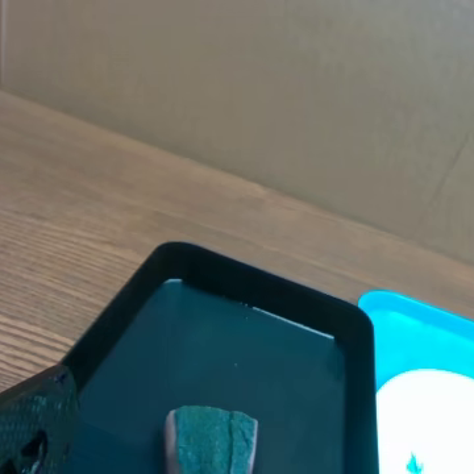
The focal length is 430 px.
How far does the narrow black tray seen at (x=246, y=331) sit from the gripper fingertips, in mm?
259mm.
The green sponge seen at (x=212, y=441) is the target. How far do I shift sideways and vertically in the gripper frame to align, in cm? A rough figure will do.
4cm left and 13cm down.
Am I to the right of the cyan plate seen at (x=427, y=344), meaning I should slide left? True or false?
False.
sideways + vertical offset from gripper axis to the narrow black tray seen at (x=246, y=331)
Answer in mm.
31mm left and 149mm down.
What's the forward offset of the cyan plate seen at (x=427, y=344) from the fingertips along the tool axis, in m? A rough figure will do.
0.26m.
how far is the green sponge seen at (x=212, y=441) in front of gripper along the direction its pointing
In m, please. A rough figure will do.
0.09m.
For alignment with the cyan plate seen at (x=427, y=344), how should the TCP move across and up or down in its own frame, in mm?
139mm right and 206mm down.
